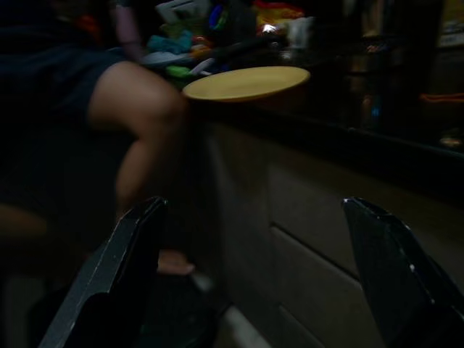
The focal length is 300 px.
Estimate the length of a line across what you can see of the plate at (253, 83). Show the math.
Real size ~ 21.0 cm
Edge pixels: (185, 94), (310, 75)
Size in the image = sqrt((310 - 185)**2 + (94 - 75)**2) = 126 px
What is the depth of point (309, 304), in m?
0.553
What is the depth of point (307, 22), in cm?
78.4
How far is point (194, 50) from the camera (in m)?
1.028
